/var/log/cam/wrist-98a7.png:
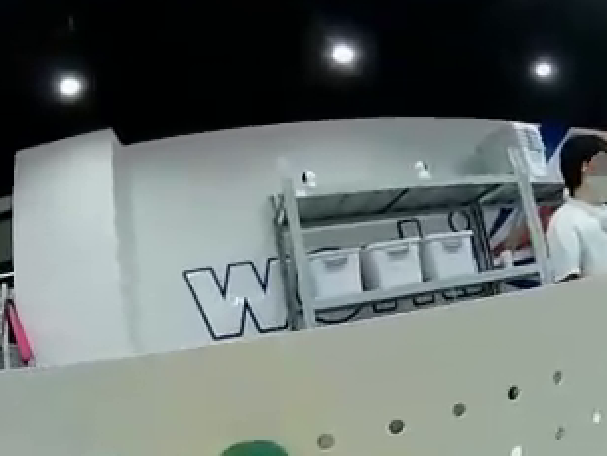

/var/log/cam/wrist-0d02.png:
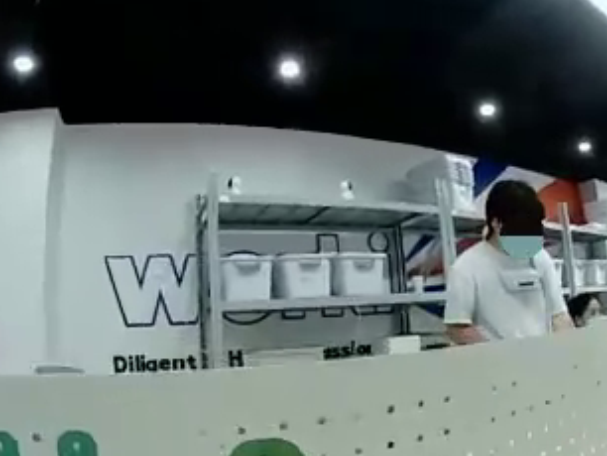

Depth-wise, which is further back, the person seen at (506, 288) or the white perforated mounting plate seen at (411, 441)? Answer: The person
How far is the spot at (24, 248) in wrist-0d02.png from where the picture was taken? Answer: 6.7 ft
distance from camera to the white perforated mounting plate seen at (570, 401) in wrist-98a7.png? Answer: 0.5 ft
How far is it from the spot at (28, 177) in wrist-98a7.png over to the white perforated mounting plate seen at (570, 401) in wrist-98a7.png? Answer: 9.4 ft
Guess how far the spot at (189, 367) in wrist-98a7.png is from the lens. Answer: 0.4 ft
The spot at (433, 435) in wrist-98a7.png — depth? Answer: 0.4 ft
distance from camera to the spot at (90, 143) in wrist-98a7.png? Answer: 7.9 ft
